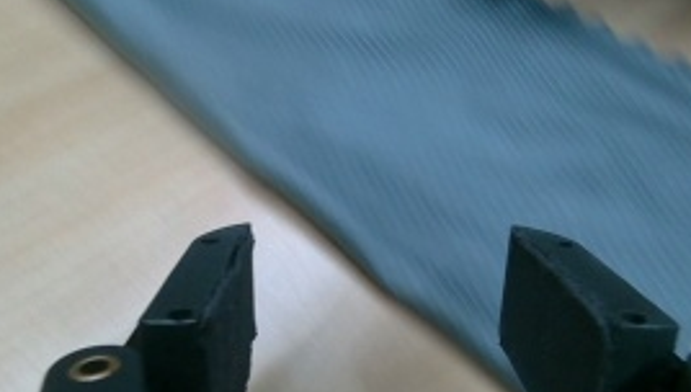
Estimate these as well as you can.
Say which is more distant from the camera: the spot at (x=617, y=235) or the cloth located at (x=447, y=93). The cloth located at (x=447, y=93) lies farther out.
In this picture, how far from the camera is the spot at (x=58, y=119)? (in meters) Approximately 0.157 m.
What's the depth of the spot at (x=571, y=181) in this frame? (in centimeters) The camera is 15.7 cm from the spot at (x=571, y=181).
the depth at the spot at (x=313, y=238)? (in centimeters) Close to 14.0 cm.
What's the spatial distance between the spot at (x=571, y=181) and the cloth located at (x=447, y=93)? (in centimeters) About 4.4 cm, straight-line.
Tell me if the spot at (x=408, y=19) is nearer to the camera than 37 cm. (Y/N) Y
